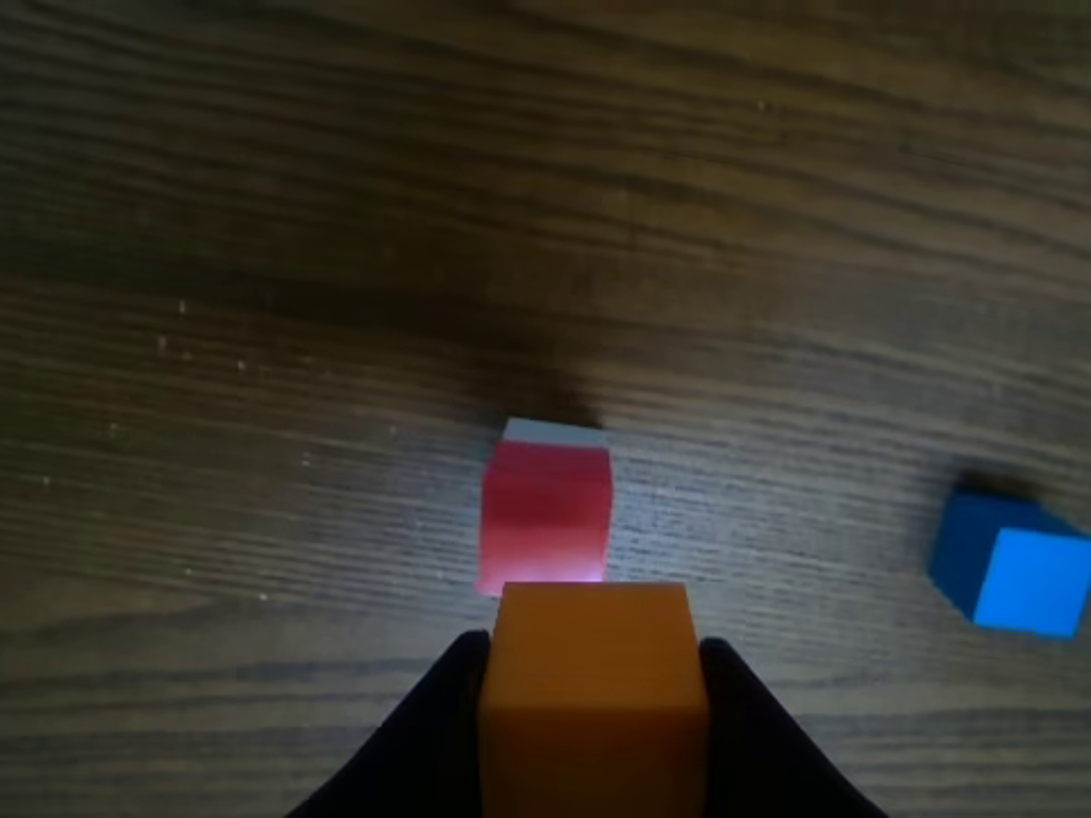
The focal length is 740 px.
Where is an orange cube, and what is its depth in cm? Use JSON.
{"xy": [592, 700], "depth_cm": 8.1}
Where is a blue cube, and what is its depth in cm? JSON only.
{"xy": [1012, 566], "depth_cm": 17.6}
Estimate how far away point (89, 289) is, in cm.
18.5
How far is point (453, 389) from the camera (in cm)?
19.2
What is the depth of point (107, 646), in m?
0.207
